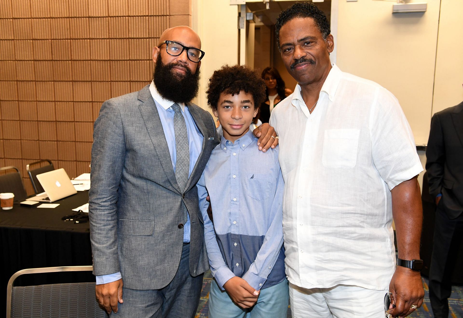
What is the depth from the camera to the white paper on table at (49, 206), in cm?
315.2
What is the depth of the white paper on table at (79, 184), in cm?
392.4
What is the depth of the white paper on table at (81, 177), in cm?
425.4
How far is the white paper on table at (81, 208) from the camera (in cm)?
298.4
